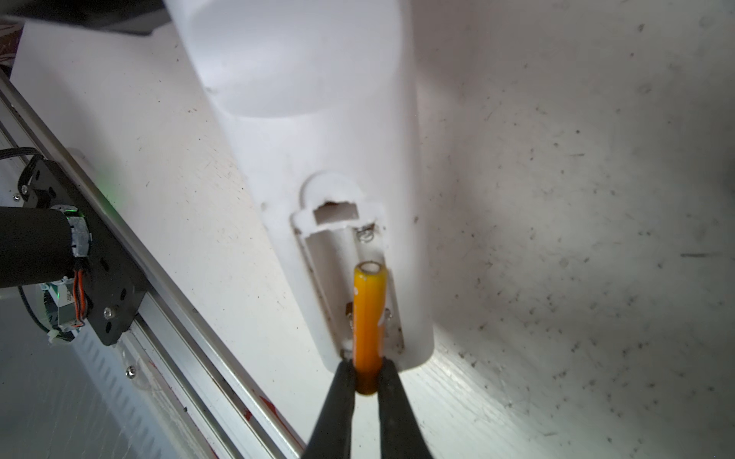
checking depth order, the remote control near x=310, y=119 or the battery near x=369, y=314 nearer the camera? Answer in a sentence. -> Weighing the remote control near x=310, y=119 against the battery near x=369, y=314 for camera distance, the nearer is the remote control.
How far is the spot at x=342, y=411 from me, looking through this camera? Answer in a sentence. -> The distance between the lens and the spot at x=342, y=411 is 2.7 in.
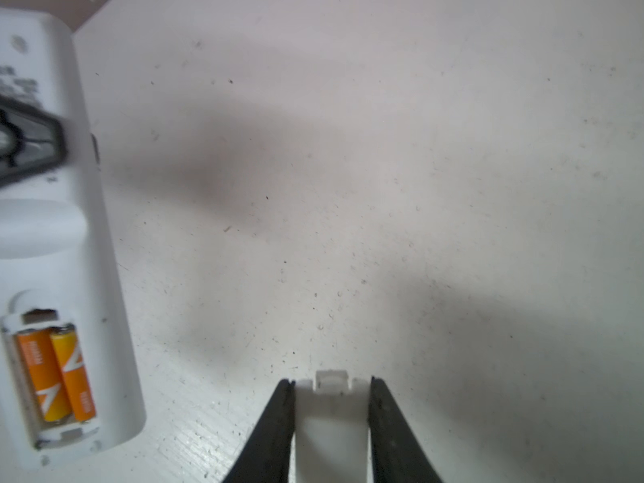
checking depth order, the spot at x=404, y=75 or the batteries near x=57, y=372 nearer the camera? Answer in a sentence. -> Weighing the spot at x=404, y=75 against the batteries near x=57, y=372 for camera distance, the nearer is the batteries near x=57, y=372.
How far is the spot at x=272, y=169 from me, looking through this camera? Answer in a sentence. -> The distance between the lens and the spot at x=272, y=169 is 11.0 in.
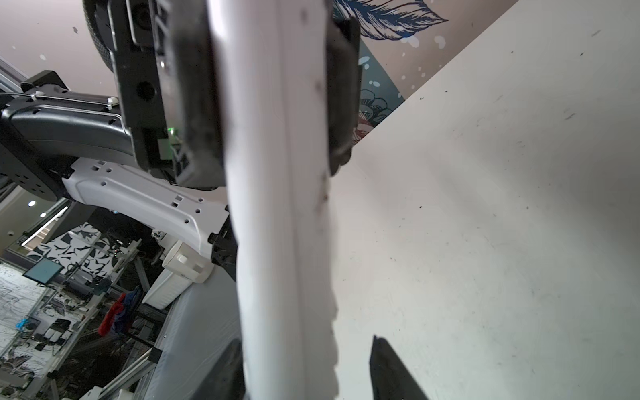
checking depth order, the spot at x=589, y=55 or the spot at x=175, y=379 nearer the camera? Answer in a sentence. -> Weighing the spot at x=589, y=55 against the spot at x=175, y=379 for camera distance, the nearer is the spot at x=589, y=55.
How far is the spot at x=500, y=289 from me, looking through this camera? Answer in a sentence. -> The distance between the lens and the spot at x=500, y=289 is 9.2 in.
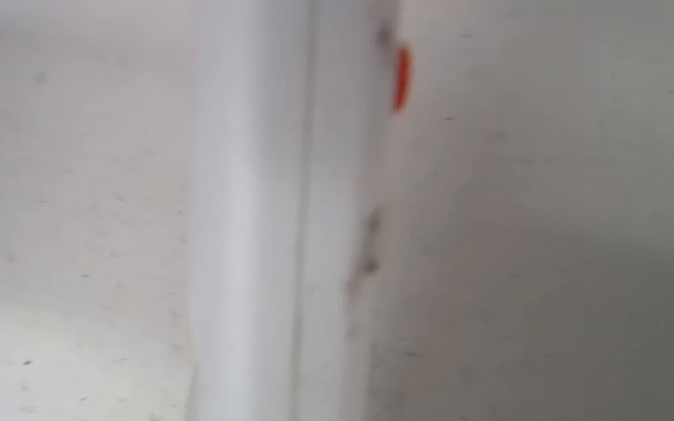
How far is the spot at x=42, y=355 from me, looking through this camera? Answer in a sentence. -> The distance between the lens and the spot at x=42, y=355 is 6.1 in.
